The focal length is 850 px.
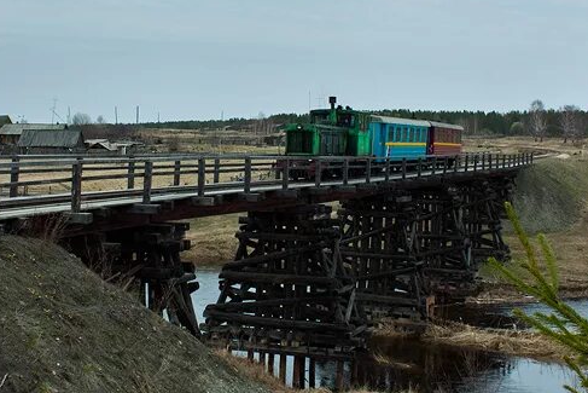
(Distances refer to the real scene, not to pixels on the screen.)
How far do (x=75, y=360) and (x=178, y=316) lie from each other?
5.64 meters

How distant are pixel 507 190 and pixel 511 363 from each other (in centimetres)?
2399

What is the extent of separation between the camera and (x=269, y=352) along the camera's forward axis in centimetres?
2065

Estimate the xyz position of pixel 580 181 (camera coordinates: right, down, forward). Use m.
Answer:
(20.19, -1.08, 61.60)

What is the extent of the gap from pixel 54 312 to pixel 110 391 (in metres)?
1.20

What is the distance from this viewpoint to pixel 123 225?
13730mm

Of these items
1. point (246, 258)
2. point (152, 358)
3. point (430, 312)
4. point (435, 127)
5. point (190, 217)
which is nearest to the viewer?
point (152, 358)

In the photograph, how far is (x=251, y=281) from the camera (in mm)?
21343

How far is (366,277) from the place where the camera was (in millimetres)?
26980

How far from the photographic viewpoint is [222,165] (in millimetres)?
53594

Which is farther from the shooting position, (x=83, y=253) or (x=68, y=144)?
(x=68, y=144)

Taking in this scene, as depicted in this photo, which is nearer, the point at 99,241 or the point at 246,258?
the point at 99,241

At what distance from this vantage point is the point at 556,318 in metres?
3.46

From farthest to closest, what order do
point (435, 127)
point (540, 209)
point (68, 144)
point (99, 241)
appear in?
point (68, 144) > point (540, 209) > point (435, 127) > point (99, 241)

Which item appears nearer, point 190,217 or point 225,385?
point 225,385

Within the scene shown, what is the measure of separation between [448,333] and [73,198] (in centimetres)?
1846

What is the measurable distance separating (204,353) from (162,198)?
388cm

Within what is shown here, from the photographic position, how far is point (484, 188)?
4256 centimetres

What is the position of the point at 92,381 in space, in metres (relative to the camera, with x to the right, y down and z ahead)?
(-2.22, 2.03, 9.39)

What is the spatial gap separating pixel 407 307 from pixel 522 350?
4.78 m

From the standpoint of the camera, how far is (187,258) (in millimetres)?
40183

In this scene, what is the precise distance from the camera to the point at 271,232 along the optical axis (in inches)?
839

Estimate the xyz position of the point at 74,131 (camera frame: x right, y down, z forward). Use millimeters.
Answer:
(-20098, -5930, 76467)
